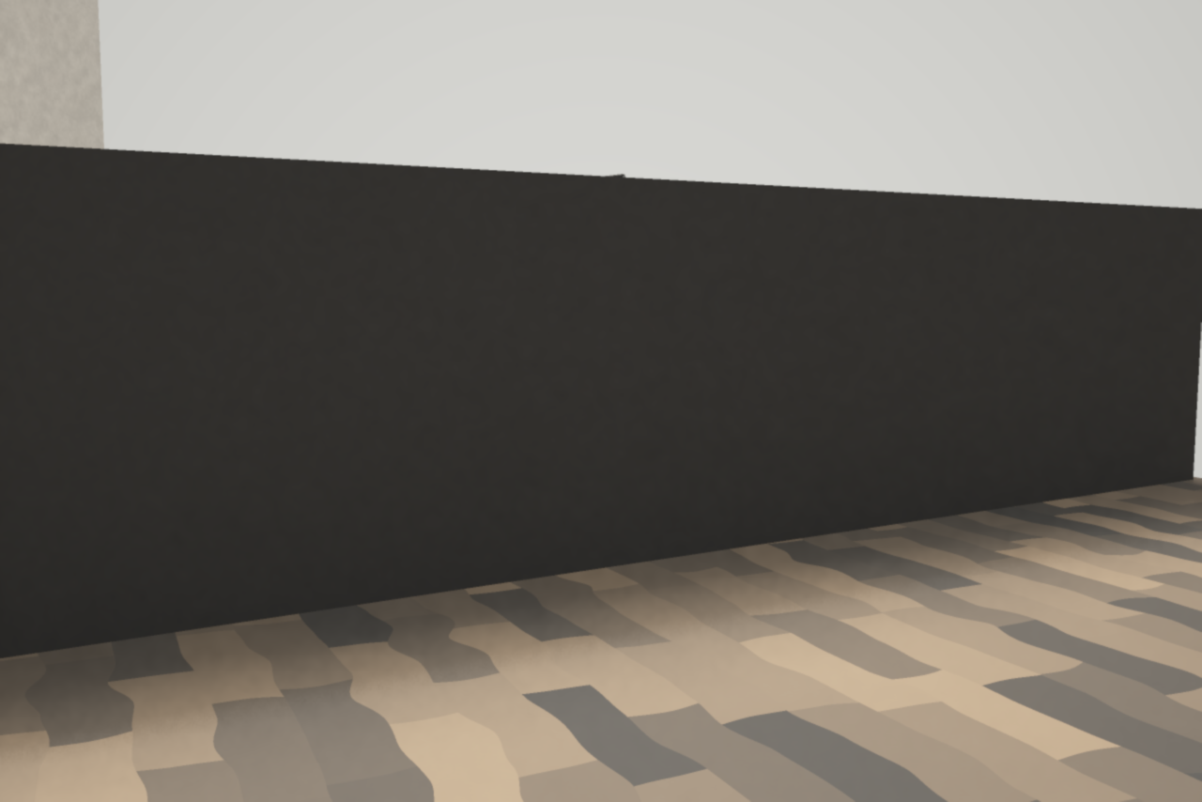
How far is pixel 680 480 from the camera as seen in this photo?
0.38m

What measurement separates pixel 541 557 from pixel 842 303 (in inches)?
5.55

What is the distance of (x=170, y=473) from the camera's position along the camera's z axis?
11.66 inches

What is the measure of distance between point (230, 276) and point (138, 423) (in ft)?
0.14

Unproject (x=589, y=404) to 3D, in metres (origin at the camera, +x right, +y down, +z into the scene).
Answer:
(-0.004, 0.001, 0.359)

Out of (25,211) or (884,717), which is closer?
(884,717)

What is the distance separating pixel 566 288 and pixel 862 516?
0.15m

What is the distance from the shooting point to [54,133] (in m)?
5.36

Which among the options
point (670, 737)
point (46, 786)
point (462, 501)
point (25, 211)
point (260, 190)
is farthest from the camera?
point (462, 501)

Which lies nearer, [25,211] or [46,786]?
[46,786]

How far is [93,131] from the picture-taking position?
18.405 ft

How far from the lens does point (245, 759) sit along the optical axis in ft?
0.73

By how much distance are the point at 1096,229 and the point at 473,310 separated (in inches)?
11.02

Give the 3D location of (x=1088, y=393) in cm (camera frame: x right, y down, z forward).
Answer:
(20.0, -0.3, 48.6)

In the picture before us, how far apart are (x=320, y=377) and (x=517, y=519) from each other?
7.4cm

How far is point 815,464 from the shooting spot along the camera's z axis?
0.41 m

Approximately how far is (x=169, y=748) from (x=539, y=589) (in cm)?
13.3

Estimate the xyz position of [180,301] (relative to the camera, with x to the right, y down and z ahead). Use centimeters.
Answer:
(-10.4, -2.5, 29.4)

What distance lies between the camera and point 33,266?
0.904 feet

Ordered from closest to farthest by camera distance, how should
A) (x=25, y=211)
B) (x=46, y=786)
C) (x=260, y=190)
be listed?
(x=46, y=786), (x=25, y=211), (x=260, y=190)

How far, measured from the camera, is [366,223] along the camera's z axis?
0.32 metres

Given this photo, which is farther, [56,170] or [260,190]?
[260,190]

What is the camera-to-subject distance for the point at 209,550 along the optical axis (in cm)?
30.3
